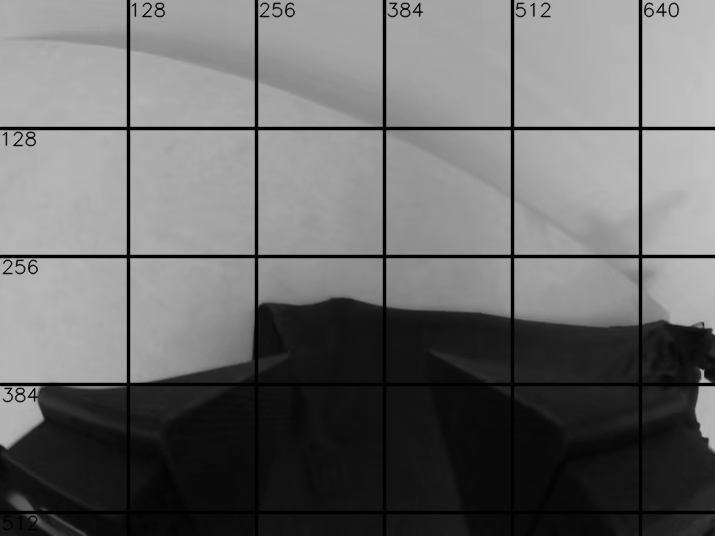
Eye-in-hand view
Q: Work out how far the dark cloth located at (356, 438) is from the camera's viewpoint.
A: 16.7 cm
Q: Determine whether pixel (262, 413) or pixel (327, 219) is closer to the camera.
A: pixel (262, 413)
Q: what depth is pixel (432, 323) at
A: 21.6 cm
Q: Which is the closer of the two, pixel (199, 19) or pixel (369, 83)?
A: pixel (199, 19)
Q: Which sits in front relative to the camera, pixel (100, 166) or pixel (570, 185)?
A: pixel (100, 166)
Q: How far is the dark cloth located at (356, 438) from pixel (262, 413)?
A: 10.6 cm
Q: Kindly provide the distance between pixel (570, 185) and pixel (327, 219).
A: 30.8 cm
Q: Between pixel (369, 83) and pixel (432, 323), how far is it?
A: 19.5 cm
